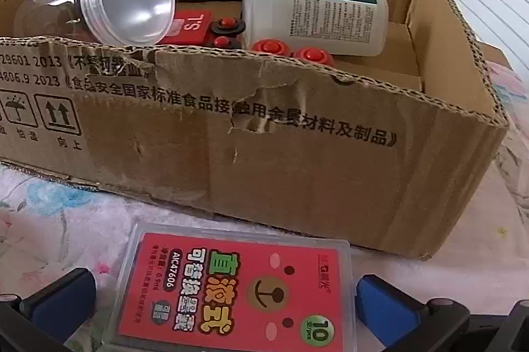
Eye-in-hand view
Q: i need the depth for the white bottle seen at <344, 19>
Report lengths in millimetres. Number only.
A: 213
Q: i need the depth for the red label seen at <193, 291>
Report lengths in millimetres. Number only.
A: 144
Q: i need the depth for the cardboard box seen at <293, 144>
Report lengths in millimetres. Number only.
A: 132
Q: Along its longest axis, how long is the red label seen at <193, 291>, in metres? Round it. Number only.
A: 0.08
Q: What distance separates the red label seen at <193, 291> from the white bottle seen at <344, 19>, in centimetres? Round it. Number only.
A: 17
